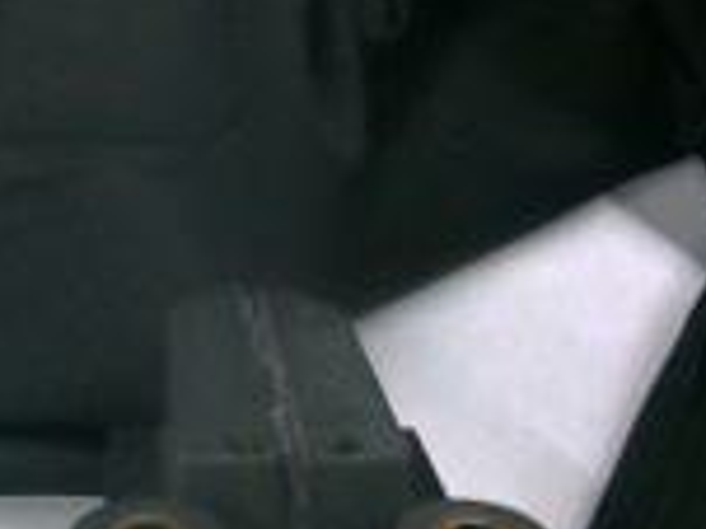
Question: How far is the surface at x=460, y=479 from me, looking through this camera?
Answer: about 13.8cm

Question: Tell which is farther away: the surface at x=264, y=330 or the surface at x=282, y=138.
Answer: the surface at x=282, y=138

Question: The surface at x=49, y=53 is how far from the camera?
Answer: about 14.8cm

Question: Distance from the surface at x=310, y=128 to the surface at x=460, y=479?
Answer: about 5.3cm

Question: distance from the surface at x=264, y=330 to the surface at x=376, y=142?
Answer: about 6.4cm

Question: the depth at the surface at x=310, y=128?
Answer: about 14.8cm

